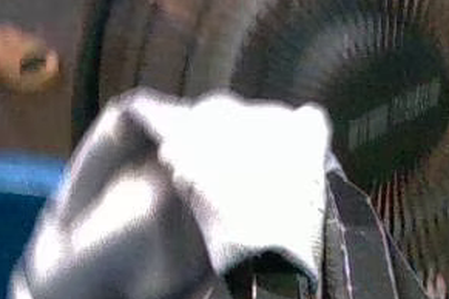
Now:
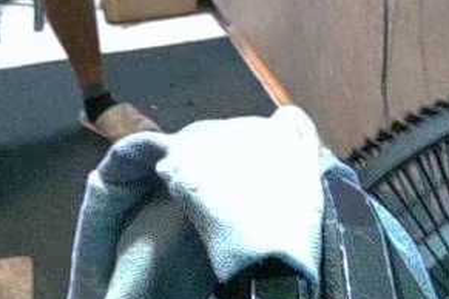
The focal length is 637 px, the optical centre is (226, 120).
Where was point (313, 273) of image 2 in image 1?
on the gripper
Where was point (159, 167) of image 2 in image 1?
on the gripper
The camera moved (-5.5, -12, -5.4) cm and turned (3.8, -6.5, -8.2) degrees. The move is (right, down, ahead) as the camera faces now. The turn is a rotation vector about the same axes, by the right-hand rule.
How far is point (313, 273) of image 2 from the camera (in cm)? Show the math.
Match in image 1: it moves with the camera, so can't triangulate
Depth by eye ≈ 7.7 cm
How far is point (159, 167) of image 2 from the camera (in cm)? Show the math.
Match in image 1: it moves with the camera, so can't triangulate
Depth by eye ≈ 9.2 cm
